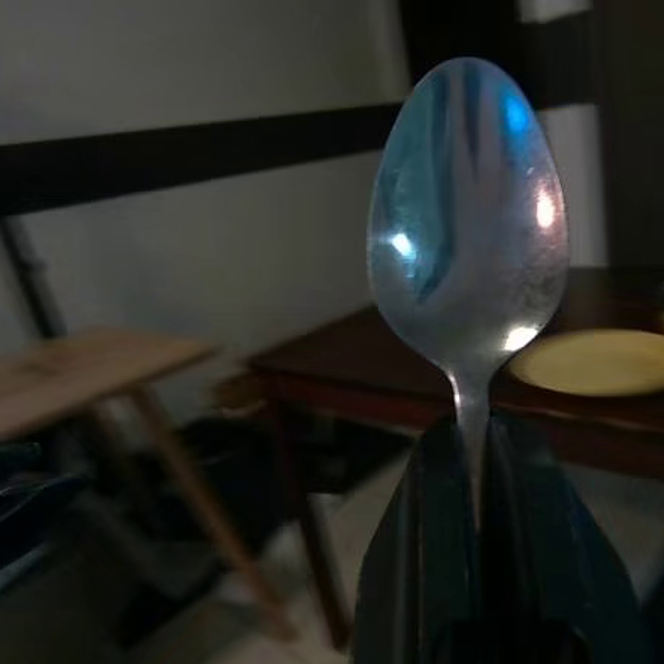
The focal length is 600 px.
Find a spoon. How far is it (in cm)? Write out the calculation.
Pixel: (467, 213)
Edges: (374, 293), (561, 293)
Span in pixels = 561 − 374 = 187 px
Real span ≈ 3.8 cm
Distance from the camera = focal length × real span / span in pixels = 600 × 3.8 / 187 = 12.2 cm
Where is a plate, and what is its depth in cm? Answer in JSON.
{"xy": [652, 365], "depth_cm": 73.2}
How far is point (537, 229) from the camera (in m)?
0.112
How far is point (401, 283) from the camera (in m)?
0.120
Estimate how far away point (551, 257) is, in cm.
11.6
